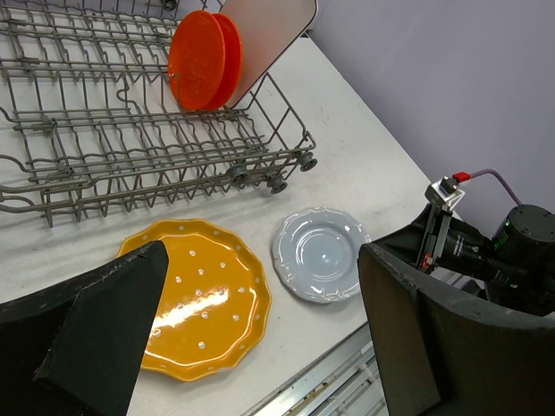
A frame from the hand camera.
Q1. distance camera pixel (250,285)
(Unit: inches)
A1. 18.0

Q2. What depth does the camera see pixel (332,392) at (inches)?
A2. 17.2

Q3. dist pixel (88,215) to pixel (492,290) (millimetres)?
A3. 552

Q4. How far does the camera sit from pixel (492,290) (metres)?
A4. 0.496

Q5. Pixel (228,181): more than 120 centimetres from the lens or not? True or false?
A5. false

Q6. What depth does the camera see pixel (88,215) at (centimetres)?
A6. 42.4

